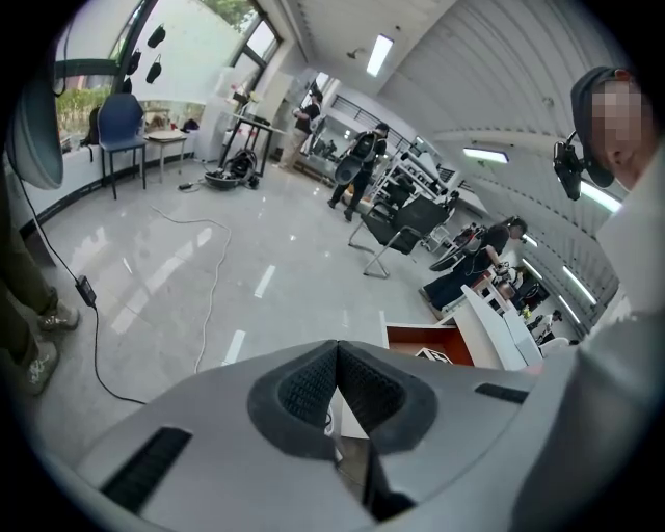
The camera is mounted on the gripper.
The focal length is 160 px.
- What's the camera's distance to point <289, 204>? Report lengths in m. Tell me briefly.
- Approximately 1.94 m.
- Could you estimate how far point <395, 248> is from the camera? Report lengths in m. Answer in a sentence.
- I'd estimate 1.48 m.
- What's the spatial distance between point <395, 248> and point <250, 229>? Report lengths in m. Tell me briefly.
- Approximately 1.33 m.
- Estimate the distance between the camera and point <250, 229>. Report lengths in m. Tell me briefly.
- About 1.23 m from the camera.
